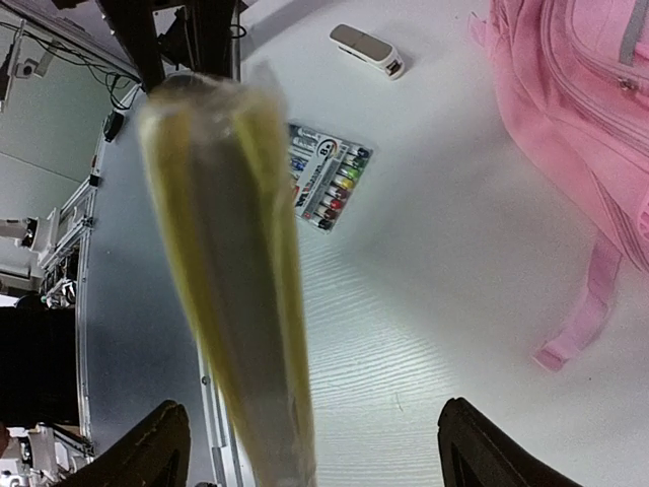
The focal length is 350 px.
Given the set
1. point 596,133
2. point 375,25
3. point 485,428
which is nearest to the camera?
point 485,428

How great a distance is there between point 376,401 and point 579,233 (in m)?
0.228

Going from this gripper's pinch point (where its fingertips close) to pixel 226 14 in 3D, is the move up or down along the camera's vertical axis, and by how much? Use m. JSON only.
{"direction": "up", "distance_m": 0.134}

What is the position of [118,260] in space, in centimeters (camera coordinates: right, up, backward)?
(-38.3, -3.0, -59.9)

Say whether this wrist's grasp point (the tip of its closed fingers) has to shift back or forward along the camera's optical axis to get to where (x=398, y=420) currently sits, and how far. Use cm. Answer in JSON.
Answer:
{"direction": "forward", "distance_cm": 18.3}

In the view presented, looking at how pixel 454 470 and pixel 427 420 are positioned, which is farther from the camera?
pixel 427 420

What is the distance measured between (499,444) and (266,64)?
56.1cm

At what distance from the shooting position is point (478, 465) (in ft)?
0.223

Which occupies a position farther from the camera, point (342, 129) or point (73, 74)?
point (73, 74)

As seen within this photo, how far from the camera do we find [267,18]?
1.786 ft

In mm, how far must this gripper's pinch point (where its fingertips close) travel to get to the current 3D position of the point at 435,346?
210

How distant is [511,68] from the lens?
0.761 feet

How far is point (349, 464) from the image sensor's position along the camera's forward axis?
0.288m

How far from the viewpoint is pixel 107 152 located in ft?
2.565

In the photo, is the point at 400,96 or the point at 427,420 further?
the point at 400,96

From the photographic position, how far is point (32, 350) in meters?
0.722

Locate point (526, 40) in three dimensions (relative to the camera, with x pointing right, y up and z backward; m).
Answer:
(0.169, 0.164, -0.213)

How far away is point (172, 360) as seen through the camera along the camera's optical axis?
440 mm

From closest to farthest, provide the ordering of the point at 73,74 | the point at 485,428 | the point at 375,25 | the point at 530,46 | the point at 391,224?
the point at 485,428 < the point at 530,46 < the point at 391,224 < the point at 375,25 < the point at 73,74

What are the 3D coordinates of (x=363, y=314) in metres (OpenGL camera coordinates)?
(0.043, -0.065, -0.321)

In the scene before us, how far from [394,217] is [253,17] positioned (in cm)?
52.2

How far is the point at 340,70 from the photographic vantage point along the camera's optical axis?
409mm

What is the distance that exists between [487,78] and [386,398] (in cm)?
32.6

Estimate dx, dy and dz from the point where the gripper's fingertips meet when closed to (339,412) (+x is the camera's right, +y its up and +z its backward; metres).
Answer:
(0.019, -0.110, -0.214)

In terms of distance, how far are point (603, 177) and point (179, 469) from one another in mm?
278

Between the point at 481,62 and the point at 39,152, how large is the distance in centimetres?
188.4

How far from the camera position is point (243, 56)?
1.790 ft
